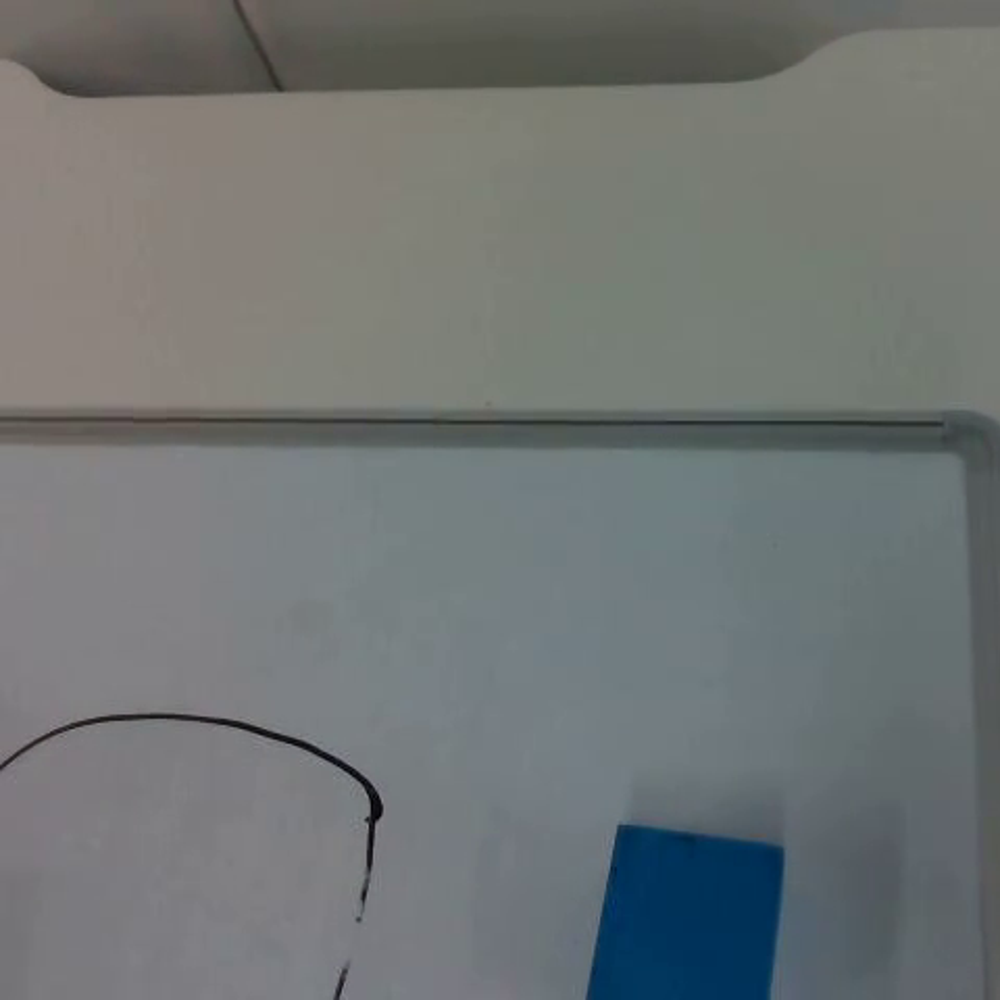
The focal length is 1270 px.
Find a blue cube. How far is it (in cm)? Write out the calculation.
Pixel: (686, 913)
Edge pixels: (602, 910), (778, 933)
Apparent span = √((778 - 602)² + (933 - 910)²) = 177 px
Physical span ≈ 4.9 cm
Distance = focal length · physical span / apparent span = 1270 · 4.9 / 177 = 35.2 cm
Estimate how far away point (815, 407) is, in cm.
49.5
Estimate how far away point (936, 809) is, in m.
0.414
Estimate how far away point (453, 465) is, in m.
0.497
